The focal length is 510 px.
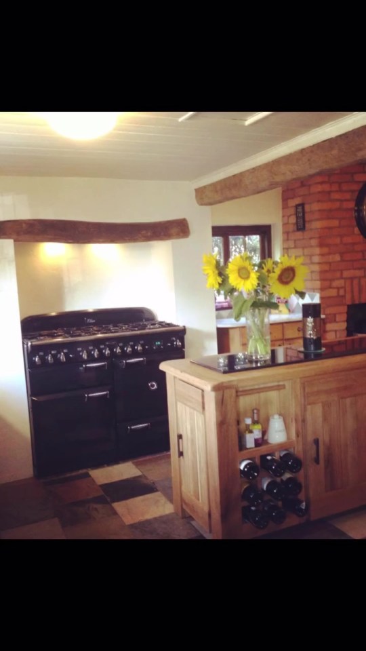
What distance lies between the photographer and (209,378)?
253cm

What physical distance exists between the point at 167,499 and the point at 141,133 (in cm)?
225

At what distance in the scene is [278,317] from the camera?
222 inches

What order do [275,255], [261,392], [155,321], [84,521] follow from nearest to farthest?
[261,392] < [84,521] < [155,321] < [275,255]

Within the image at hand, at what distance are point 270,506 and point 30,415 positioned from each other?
2024mm

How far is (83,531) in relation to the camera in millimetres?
2984

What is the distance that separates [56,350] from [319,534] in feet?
7.21

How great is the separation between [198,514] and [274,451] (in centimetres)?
55

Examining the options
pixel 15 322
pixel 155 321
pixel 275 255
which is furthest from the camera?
pixel 275 255

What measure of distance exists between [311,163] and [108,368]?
6.93 ft

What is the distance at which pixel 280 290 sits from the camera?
2.71 m

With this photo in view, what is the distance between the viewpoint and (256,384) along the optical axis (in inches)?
101

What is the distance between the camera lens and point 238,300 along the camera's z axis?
2.77 m

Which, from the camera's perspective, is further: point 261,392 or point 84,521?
point 84,521

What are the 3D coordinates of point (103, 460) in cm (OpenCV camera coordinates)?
(-63, 107, 405)

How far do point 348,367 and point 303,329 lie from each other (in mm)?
346

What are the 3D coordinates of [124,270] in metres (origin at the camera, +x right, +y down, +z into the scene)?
(-0.54, -0.50, 4.74)

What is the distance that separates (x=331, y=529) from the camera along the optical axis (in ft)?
9.02

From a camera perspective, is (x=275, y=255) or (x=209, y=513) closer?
(x=209, y=513)

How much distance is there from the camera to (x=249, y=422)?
258cm

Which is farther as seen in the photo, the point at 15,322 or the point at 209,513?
the point at 15,322

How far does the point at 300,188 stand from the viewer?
493 centimetres

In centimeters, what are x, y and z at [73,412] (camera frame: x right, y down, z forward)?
(-83, 66, 389)
